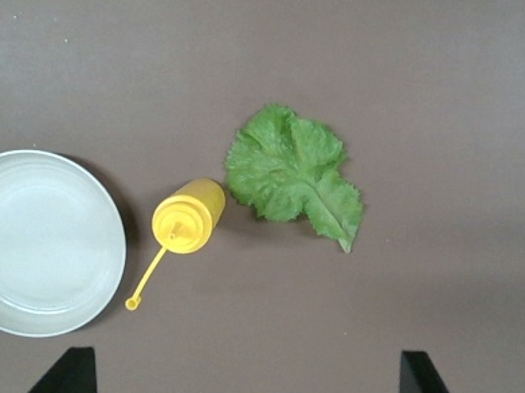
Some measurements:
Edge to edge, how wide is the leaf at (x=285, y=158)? 5.6 in
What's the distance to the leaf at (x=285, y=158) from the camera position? 21.0 in
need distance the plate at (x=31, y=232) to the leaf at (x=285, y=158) 11.2 in
